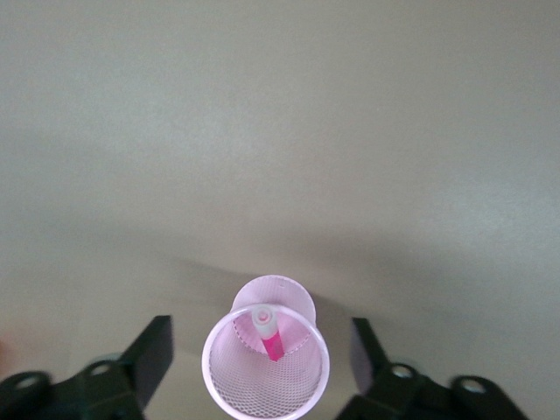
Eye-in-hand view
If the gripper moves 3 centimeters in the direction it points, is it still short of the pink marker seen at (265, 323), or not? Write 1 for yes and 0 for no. 1
